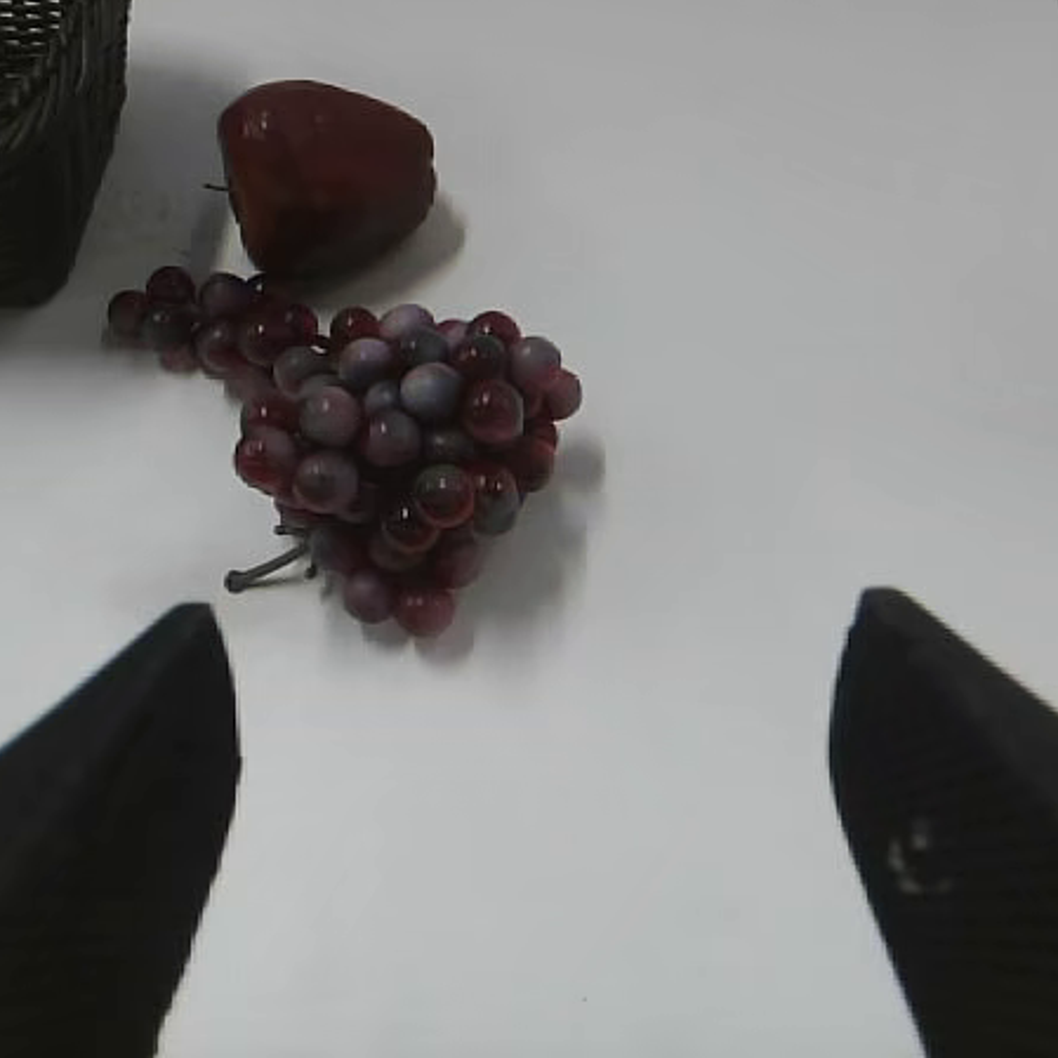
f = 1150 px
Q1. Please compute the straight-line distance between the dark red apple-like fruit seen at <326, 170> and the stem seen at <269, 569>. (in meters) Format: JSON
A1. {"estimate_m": 0.152}

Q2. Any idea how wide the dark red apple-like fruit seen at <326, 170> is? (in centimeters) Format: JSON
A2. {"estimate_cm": 8.2}

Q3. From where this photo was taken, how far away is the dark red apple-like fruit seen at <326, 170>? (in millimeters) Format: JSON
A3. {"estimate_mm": 434}

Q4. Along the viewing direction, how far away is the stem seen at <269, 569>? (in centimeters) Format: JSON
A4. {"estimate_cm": 38.7}

